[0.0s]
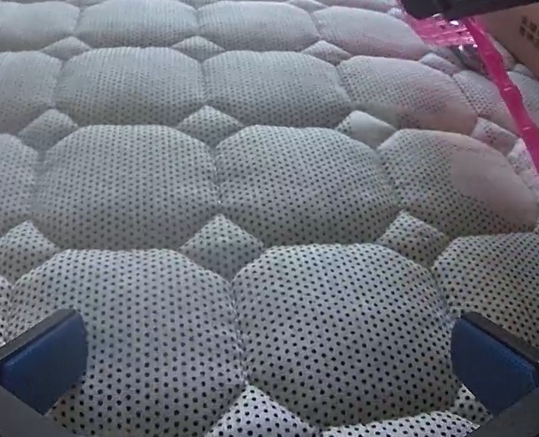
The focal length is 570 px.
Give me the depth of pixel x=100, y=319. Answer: 0.164 m.
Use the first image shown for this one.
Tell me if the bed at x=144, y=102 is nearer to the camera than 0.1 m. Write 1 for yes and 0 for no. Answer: 0
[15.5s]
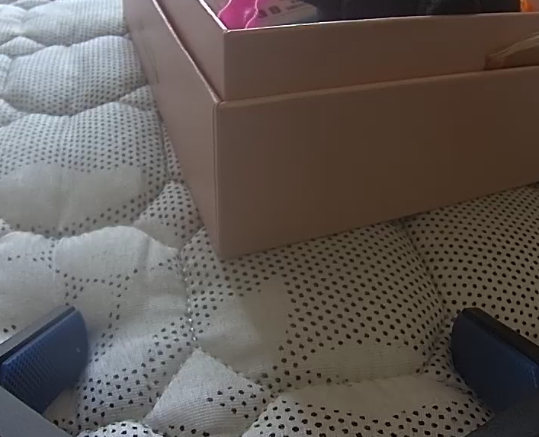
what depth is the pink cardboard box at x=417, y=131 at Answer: 0.148 m.
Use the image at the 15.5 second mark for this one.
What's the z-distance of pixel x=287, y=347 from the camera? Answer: 0.138 m.
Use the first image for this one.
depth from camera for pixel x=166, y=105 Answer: 0.251 m.
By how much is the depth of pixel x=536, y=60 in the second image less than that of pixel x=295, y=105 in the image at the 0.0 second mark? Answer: 0.113 m.
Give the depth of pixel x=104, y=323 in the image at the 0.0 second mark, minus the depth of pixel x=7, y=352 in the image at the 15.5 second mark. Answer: 0.065 m.
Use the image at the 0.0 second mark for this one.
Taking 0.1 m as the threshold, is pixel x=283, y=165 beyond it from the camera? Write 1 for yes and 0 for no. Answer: 1
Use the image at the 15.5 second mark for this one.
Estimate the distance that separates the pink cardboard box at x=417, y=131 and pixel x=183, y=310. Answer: 0.078 m.
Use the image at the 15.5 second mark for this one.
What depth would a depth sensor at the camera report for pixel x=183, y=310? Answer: 0.148 m.
